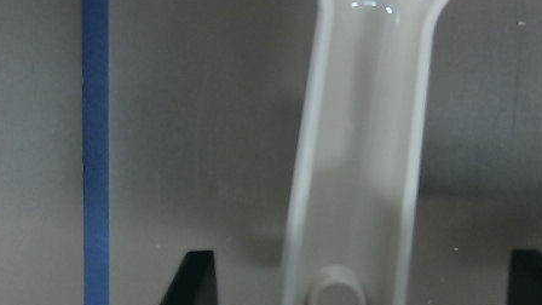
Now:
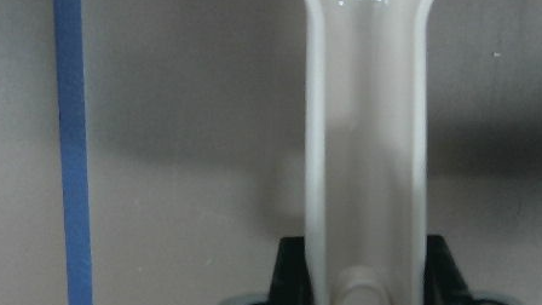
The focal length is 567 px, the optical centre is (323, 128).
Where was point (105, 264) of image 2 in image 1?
[124, 241]
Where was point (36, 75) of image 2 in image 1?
[62, 44]
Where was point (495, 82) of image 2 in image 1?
[523, 52]
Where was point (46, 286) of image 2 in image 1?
[62, 264]
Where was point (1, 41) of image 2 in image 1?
[29, 10]
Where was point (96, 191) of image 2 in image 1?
[117, 164]
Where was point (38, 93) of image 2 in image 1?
[62, 62]
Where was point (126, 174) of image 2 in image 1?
[148, 146]
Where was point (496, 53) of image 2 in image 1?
[523, 22]
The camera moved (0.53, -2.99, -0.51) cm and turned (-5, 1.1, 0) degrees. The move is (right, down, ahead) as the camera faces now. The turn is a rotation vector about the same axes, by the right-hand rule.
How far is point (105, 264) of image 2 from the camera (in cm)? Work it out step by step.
In image 1: (124, 241)
Lens distortion: small
Corrected for the turn = (124, 241) rotated by (5, -1.1, 0) degrees = (114, 191)
Parallax in y = 191 - 264 = -73 px
Pixels from centre = 191 - 128 = 63 px
Depth = (focal length × move down - pixels from centre × move ahead) / parallax = (567 × (-2.99) - 63 × (-0.51)) / (-73) = (-1695.33 - (-32.13)) / (-73) = -1663.2 / (-73) = 22.8 cm
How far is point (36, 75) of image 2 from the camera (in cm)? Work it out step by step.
In image 1: (62, 44)
Lens distortion: small
Corrected for the turn = (62, 44) rotated by (5, -1.1, 0) degrees = (44, -8)
Parallax in y = -8 - 75 = -83 px
Pixels from centre = -8 - 128 = -136 px
Depth = (focal length × move down - pixels from centre × move ahead) / parallax = (567 × (-2.99) - (-136) × (-0.51)) / (-83) = (-1695.33 - 69.36) / (-83) = -1764.69 / (-83) = 21.3 cm
